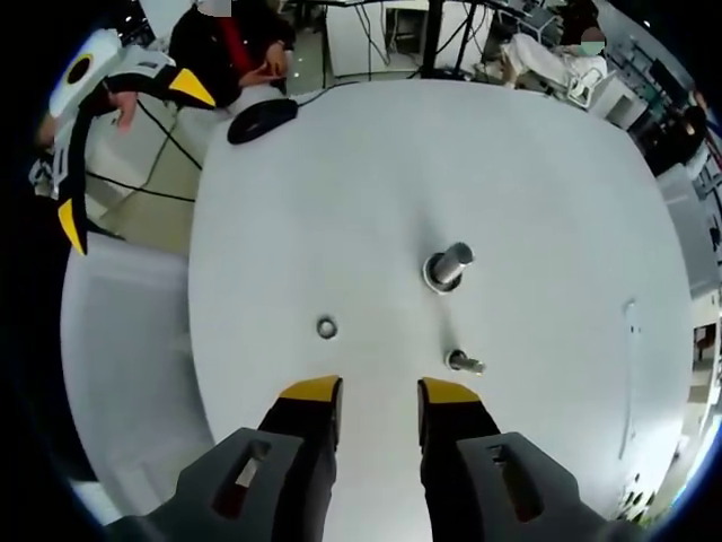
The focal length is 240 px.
**camera to the small upright bolt seen at (464, 363) distance pls**
~17 cm

**From this vantage point, how far off is the point at (175, 272)?**
~22 cm

**Which has more distance from the camera: the point at (335, 71) or the point at (477, 181)?**
The point at (335, 71)

**Where along the depth axis is the large upright bolt seen at (448, 265), counting from the camera?**
~16 cm

**Estimate the distance between the camera and the point at (253, 233).**
~23 cm

**Give me the depth of the point at (388, 305).**
~21 cm

